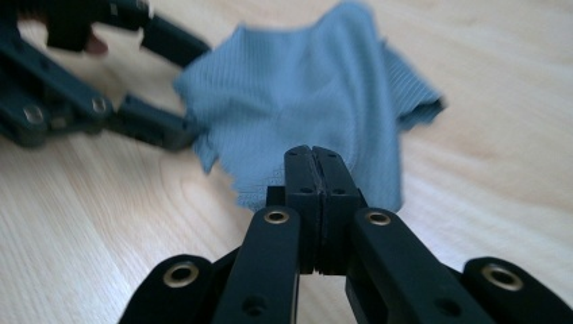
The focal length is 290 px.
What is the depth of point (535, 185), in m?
0.14
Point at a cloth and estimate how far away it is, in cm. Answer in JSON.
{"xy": [311, 85], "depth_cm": 16.8}
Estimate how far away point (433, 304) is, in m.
0.05
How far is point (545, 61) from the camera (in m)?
0.19
